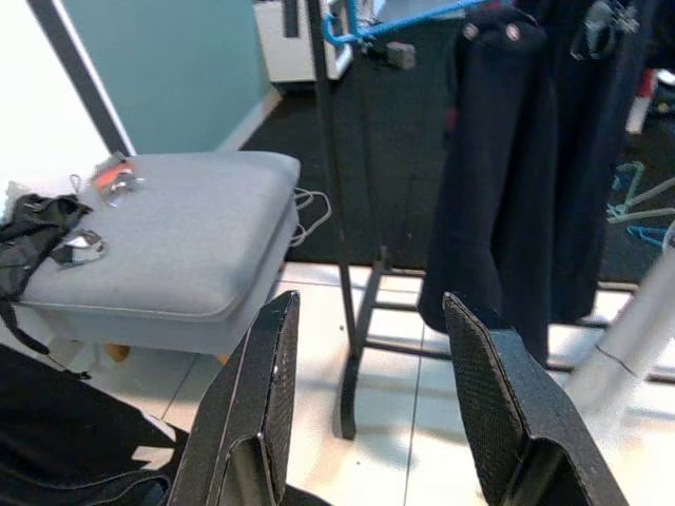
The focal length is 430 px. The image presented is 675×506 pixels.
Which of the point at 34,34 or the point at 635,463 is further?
the point at 34,34

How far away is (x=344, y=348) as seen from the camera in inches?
40.77

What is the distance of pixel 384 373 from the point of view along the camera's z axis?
0.972 metres

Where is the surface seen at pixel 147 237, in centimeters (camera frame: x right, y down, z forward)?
(-39.1, -1.5, 87.0)

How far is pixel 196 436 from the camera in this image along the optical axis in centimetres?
6.9

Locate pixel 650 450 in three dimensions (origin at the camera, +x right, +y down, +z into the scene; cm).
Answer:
(57.7, 38.2, 79.4)

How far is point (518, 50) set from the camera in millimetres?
370

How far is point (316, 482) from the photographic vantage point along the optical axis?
815 millimetres

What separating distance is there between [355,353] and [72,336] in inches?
24.35

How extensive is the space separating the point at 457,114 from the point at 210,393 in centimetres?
39.8

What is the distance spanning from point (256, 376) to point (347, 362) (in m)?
0.793

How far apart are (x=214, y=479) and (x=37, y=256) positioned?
96.5cm

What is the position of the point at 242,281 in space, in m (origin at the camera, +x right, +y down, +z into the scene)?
(-0.181, 0.069, 0.800)

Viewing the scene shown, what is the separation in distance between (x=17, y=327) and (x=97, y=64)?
28.32 inches

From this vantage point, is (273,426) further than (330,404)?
No

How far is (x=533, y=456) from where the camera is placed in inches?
2.65

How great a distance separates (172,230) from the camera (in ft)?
2.878

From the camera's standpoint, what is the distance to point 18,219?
86.6 cm

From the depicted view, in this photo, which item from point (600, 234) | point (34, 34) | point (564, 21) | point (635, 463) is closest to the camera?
point (564, 21)

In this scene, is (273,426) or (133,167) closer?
(273,426)

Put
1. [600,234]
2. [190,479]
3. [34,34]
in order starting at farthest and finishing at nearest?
[34,34], [600,234], [190,479]

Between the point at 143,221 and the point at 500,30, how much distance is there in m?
0.791

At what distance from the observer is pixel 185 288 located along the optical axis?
763 mm
